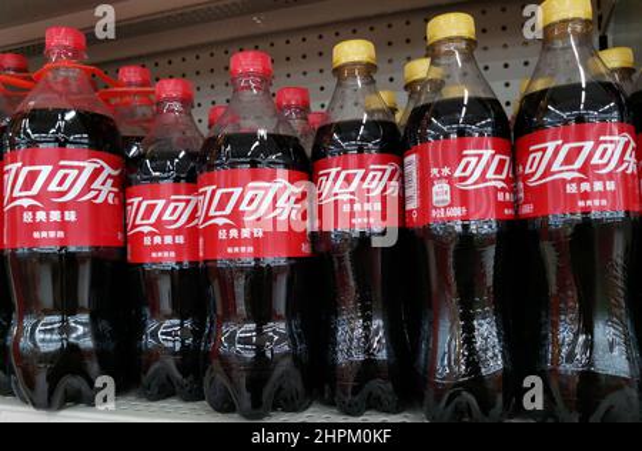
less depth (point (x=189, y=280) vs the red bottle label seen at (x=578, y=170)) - the red bottle label seen at (x=578, y=170)
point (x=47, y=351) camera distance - 58.6 centimeters
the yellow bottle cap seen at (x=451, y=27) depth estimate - 54.2 centimeters
